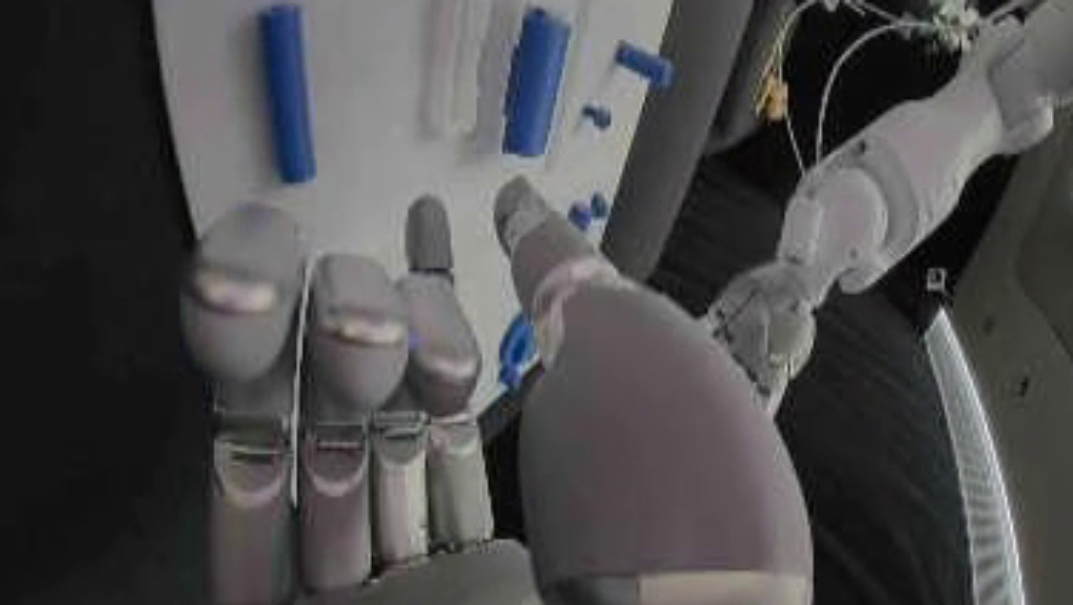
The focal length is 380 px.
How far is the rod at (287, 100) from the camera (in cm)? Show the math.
Actual size ≈ 5.1 cm
Endpoints: (278, 4), (295, 183)
Size in pixels = √((295 − 278)² + (183 − 4)²) = 180 px
Depth = focal length × actual size / size in pixels = 380 × 5.1 / 180 = 10.8 cm
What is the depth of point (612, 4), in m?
0.23
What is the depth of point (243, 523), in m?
0.07
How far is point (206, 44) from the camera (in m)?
0.09
